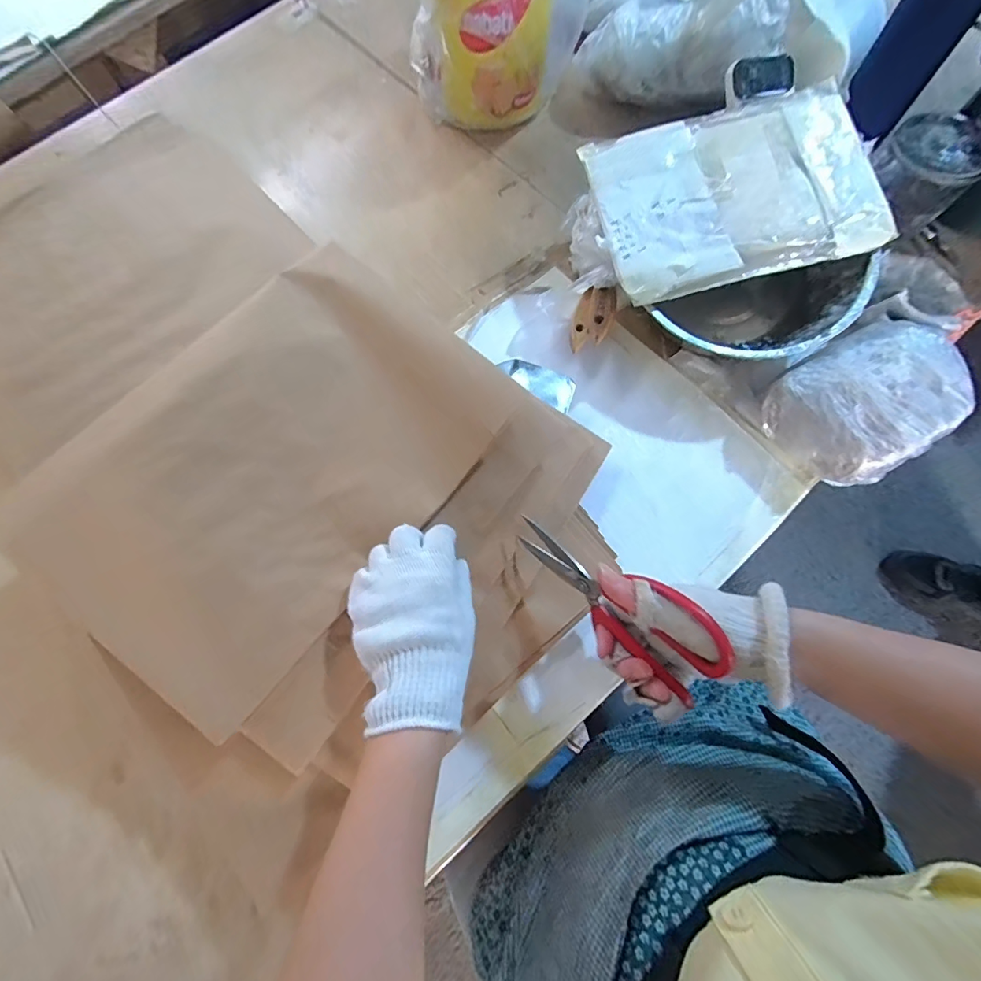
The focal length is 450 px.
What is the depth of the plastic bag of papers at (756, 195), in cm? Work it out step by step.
Edges: (601, 230), (869, 159)
Real size ~ 26.0 cm
Size in the image = sqrt((869 - 601)**2 + (230 - 159)**2) = 277 px
Distance = focal length * real size / size in the image = 450 * 26.0 / 277 = 42.2 cm
